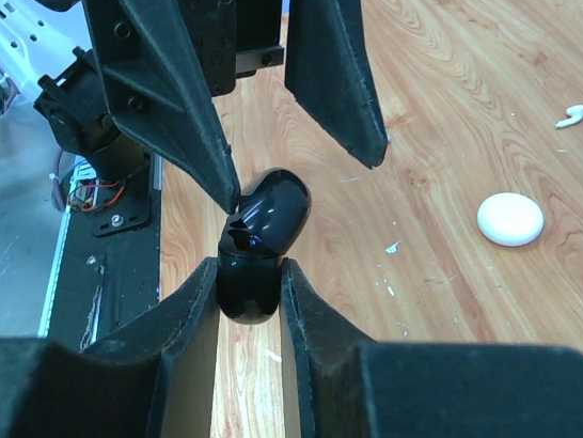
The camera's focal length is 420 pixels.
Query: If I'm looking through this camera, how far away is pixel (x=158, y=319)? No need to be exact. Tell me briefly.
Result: The distance between the lens and pixel (x=158, y=319) is 9 cm.
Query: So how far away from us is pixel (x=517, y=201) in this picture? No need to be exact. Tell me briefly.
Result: Pixel (x=517, y=201) is at a depth of 36 cm.
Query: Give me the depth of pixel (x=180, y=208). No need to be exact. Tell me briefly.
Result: The distance from the camera to pixel (x=180, y=208) is 46 cm.
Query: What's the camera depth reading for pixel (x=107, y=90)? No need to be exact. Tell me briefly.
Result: Pixel (x=107, y=90) lies at roughly 16 cm from the camera.
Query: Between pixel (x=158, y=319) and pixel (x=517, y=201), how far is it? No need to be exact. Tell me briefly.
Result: The straight-line distance between pixel (x=517, y=201) and pixel (x=158, y=319) is 35 cm.
